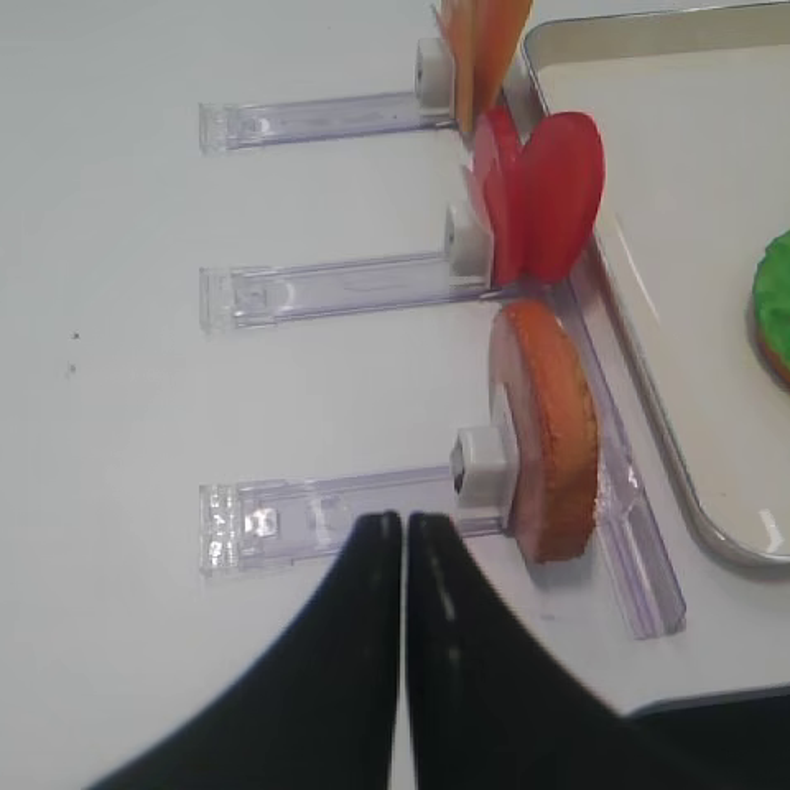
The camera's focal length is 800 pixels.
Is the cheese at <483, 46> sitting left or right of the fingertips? It's right for the cheese at <483, 46>.
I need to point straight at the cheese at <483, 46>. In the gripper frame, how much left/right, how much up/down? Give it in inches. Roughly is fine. Go 2 in right and 3 in up.
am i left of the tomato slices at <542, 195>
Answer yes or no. yes
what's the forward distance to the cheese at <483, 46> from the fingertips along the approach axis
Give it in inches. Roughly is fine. The cheese at <483, 46> is 14 in ahead.
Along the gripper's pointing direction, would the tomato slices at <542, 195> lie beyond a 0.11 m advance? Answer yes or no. yes
